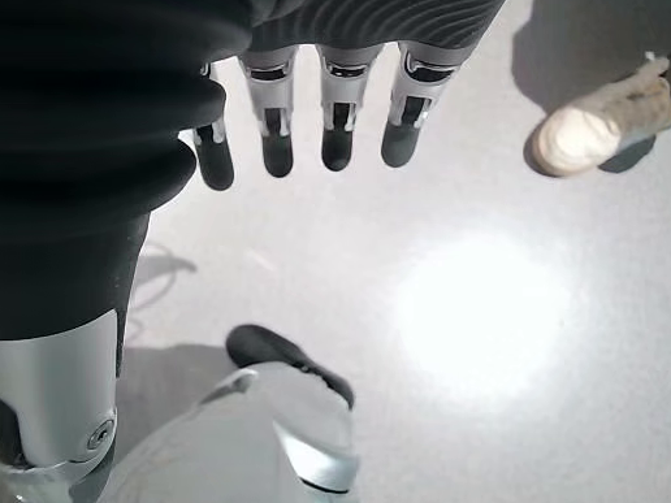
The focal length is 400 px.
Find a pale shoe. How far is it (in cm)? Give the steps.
Position in the image: (593, 129)
Endpoints: (590, 92), (624, 149)
Size in pixels = √((624 - 590)² + (149 - 92)²) = 66 px
True size ≈ 9.0 cm
Distance = focal length · true size / size in pixels = 400 · 9.0 / 66 = 54.5 cm
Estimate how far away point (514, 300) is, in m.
0.555
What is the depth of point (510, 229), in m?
0.573
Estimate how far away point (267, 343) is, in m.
0.556
